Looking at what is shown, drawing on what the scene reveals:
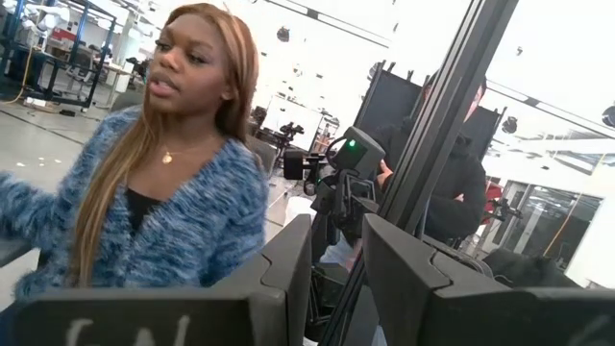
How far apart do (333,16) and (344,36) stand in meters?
0.279

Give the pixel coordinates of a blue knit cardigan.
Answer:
(164, 208)

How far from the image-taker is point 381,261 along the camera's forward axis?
85 mm

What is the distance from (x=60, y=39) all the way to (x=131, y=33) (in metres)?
0.852

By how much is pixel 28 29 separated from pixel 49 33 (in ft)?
0.649

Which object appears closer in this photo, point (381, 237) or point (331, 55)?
point (381, 237)

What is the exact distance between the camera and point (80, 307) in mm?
34

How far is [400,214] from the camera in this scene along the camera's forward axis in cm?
21.8

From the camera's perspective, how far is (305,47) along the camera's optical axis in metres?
4.276

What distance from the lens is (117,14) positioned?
14.147ft

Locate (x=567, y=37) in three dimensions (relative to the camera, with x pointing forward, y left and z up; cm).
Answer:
(327.8, -274.0, 146.8)

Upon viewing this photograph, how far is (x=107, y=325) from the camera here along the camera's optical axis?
0.114ft

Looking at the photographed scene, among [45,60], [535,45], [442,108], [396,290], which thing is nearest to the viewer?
[396,290]

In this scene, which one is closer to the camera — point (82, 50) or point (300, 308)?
point (300, 308)

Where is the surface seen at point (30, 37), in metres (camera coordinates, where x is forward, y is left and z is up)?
(3.894, 3.532, 1.740)

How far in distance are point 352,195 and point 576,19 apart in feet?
13.425

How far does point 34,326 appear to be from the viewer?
35 mm

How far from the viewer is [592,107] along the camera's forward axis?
3.478m
